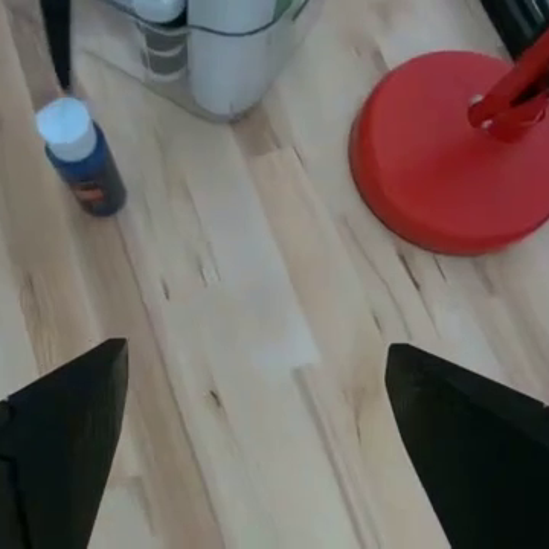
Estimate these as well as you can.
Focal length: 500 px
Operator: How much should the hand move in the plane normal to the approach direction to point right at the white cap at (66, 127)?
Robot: 8.6 centimetres to the left, then 3.9 centimetres up
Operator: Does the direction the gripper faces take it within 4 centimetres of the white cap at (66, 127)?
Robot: no
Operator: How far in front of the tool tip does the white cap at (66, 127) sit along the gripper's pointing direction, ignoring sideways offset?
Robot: 16.5 centimetres
